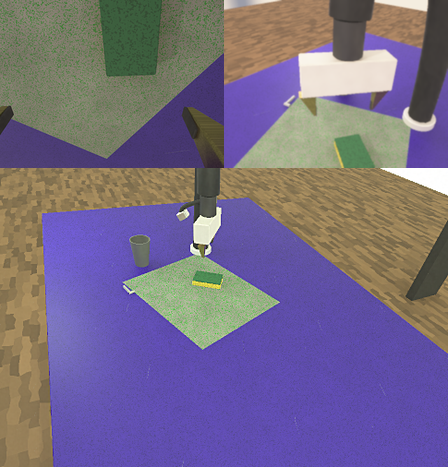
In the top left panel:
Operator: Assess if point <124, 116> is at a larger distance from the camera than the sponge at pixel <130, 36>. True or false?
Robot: true
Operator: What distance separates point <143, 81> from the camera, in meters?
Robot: About 0.287 meters.
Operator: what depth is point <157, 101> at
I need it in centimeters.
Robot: I'd say 30.8 centimeters.
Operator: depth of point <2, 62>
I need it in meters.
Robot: 0.276 meters.
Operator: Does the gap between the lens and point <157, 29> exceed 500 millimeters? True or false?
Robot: false
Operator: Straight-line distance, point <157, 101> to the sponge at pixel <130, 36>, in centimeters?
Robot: Around 13.1 centimeters, point to point.
